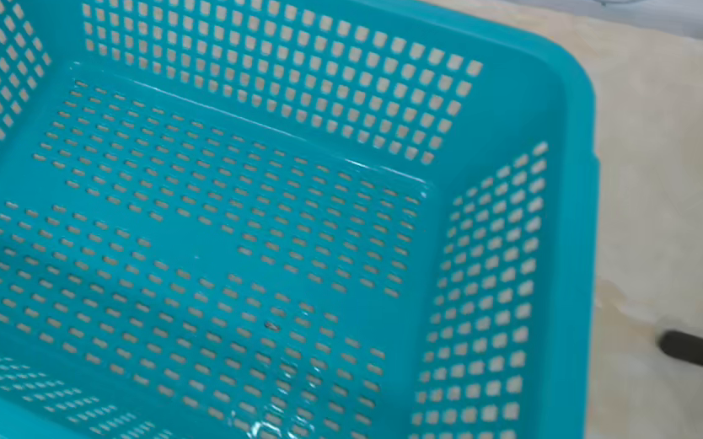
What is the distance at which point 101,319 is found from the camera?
12.04 inches

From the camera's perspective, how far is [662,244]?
420 mm

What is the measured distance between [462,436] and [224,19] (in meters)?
0.241

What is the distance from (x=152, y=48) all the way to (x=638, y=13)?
0.402 metres

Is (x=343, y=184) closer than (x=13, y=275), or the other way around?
(x=13, y=275)

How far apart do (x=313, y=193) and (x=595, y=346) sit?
181mm

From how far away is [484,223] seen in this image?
33.5cm

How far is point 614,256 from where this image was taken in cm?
40.8

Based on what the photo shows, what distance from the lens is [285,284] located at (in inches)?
13.49

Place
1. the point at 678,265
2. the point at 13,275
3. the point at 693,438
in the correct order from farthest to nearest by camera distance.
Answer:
1. the point at 678,265
2. the point at 693,438
3. the point at 13,275

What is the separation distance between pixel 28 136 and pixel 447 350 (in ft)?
0.928

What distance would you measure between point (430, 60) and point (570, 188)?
3.95 inches

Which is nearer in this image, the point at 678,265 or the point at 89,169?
the point at 89,169

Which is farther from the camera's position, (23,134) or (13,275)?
(23,134)

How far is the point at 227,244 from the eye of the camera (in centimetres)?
34.4

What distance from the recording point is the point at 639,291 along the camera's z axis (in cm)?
40.1

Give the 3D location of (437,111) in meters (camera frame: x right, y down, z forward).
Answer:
(0.046, -0.061, 0.357)

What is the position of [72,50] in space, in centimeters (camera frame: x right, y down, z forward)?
(-19.3, -11.1, 35.6)

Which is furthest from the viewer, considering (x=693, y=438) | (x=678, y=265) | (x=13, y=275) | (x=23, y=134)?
(x=678, y=265)

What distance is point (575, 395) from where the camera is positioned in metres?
0.246

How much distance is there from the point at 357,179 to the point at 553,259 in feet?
0.476

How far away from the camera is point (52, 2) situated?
0.326m

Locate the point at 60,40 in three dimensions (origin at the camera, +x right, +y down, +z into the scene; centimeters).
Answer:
(-19.8, -11.5, 34.7)
